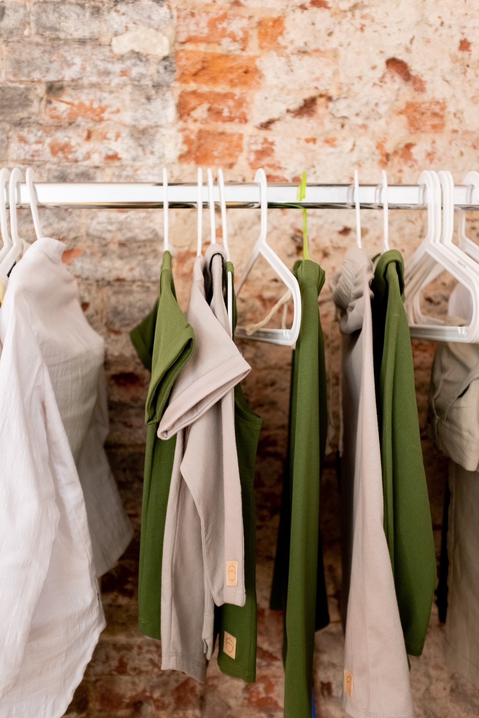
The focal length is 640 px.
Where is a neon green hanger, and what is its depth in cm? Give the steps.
Location: (300, 199)
Opposite edges: (302, 173), (306, 258)
Span in pixels = sqrt((306 - 302)**2 + (258 - 173)**2) = 85 px
Actual span ~ 11.3 cm
Distance from the camera = focal length * actual span / span in pixels = 640 * 11.3 / 85 = 85.1 cm
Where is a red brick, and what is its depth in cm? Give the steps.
Location: (216, 69)
Opposite edges: (177, 65), (258, 73)
Span in pixels = sqrt((258 - 177)**2 + (73 - 65)**2) = 81 px
Actual span ~ 14.9 cm
Distance from the camera = focal length * actual span / span in pixels = 640 * 14.9 / 81 = 117.7 cm
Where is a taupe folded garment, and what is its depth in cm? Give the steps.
Location: (201, 485)
Opposite edges: (194, 675), (215, 245)
Span in pixels = sqrt((215 - 194)**2 + (675 - 245)**2) = 431 px
Actual span ~ 51.1 cm
Distance from the camera = focal length * actual span / span in pixels = 640 * 51.1 / 431 = 75.9 cm
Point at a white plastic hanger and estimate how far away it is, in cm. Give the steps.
Location: (281, 274)
Opposite edges: (258, 170), (280, 344)
Span in pixels = sqrt((280 - 258)**2 + (344 - 170)**2) = 175 px
Actual span ~ 22.4 cm
Distance from the camera = focal length * actual span / span in pixels = 640 * 22.4 / 175 = 81.9 cm
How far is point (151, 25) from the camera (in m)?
1.15
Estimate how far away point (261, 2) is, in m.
1.15
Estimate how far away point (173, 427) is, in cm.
74.2
